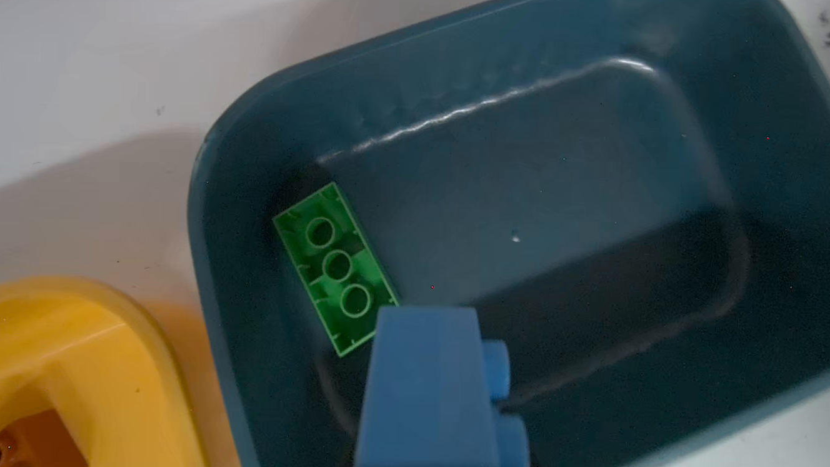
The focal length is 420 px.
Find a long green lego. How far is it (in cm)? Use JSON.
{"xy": [341, 273], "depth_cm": 18.7}
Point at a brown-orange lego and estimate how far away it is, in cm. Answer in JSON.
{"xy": [29, 464], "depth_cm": 16.9}
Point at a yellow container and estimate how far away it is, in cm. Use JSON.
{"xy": [41, 344], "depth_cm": 18.5}
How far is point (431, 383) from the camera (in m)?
0.067
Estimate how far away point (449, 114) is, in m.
0.219
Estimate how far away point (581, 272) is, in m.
0.210
